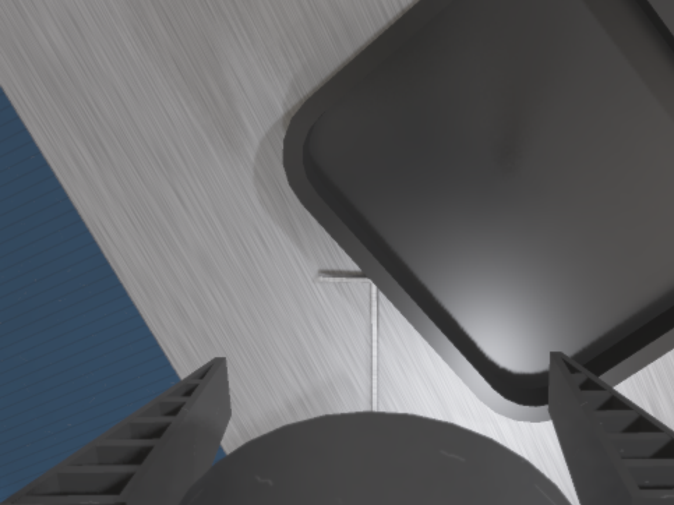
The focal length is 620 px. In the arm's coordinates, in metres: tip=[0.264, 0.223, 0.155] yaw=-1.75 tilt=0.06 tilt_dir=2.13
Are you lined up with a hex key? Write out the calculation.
Hex key: pixel (373, 325)
Going straight down, the gripper lands at: (399, 289)
Offset right in the image ≈ -0.011 m
Offset up in the image ≈ -0.019 m
Image right, in the arm's axes = (cos(yaw), sin(yaw)) = (cos(-1.75), sin(-1.75)) = (-0.178, -0.984)
Image up, in the arm's axes = (-sin(yaw), cos(yaw)) = (0.984, -0.178)
Move = offset right · image right + offset up · image up = -0.011 · (-0.178, -0.984) + (-0.019) · (0.984, -0.178) = (-0.017, 0.014) m
Goal = tip + move = (0.264, 0.223) + (-0.017, 0.014) = (0.247, 0.237) m
Distance to move = √((-0.017)² + 0.014²) = 0.022 m
Lined up (within 0.02 m)? 0.022 ≥ 0.02, so no
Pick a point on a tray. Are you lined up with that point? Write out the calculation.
Tray: pixel (546, 163)
Going straight down, the gripper lands at: (399, 289)
Offset right in the image ≈ 0.049 m
Offset up in the image ≈ 0.040 m
Image right, in the arm's axes = (cos(yaw), sin(yaw)) = (cos(-1.75), sin(-1.75)) = (-0.178, -0.984)
Image up, in the arm's axes = (-sin(yaw), cos(yaw)) = (0.984, -0.178)
Move = offset right · image right + offset up · image up = 0.049 · (-0.178, -0.984) + 0.040 · (0.984, -0.178) = (0.031, -0.055) m
Goal = tip + move = (0.264, 0.223) + (0.031, -0.055) = (0.295, 0.168) m
Distance to move = √(0.031² + (-0.055)²) = 0.063 m
Lined up (within 0.02 m)? 0.063 ≥ 0.02, so no
